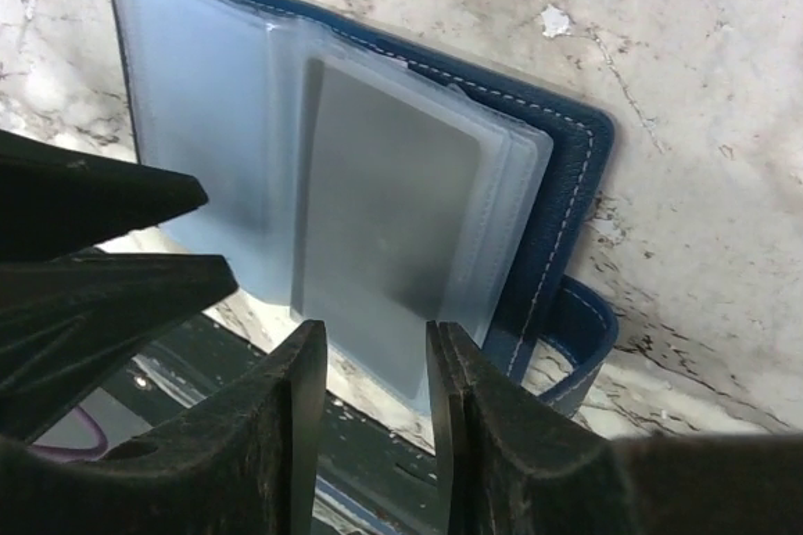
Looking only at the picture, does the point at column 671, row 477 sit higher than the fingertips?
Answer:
no
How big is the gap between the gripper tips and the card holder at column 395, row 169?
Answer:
4.0 cm
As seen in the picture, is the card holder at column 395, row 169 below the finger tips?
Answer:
no
